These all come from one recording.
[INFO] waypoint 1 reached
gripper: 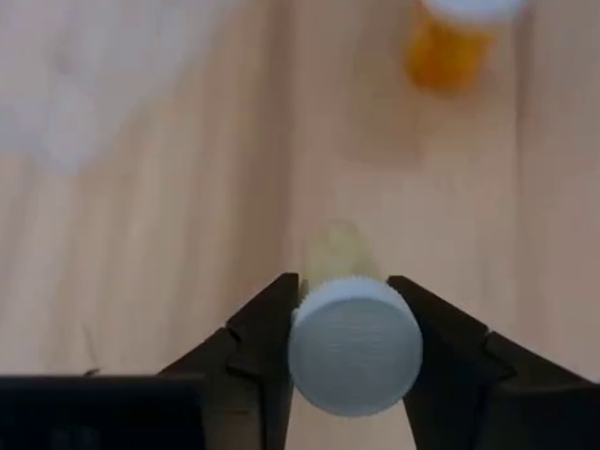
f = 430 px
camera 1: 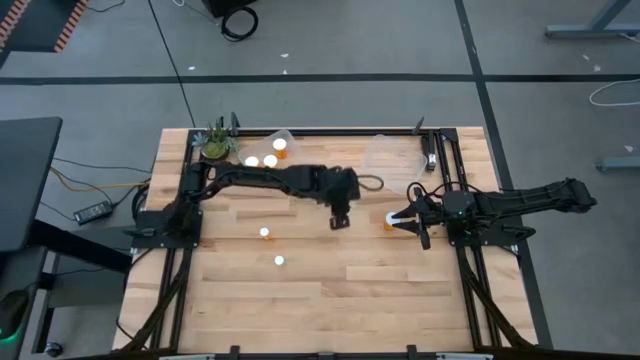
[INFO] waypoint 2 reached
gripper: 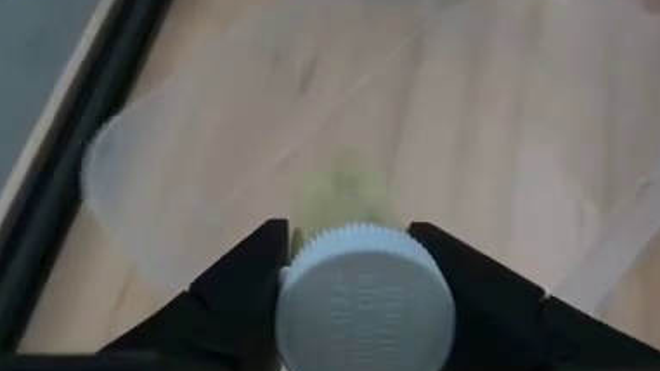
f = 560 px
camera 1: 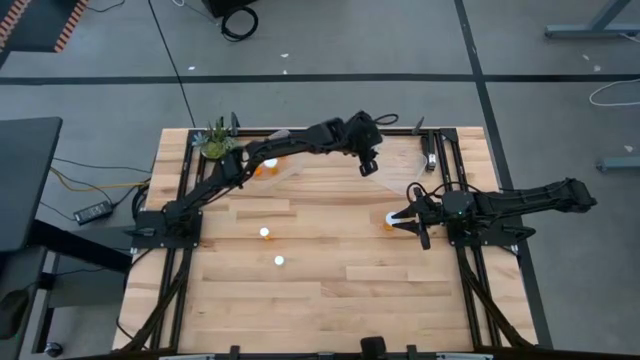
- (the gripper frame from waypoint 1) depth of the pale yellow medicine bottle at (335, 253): 20.2 centimetres.
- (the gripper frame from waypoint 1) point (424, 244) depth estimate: 20.2 centimetres.
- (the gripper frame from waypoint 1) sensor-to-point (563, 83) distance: 21.3 centimetres.
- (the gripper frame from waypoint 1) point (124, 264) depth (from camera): 21.3 centimetres.
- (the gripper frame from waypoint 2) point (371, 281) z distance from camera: 7.6 centimetres.
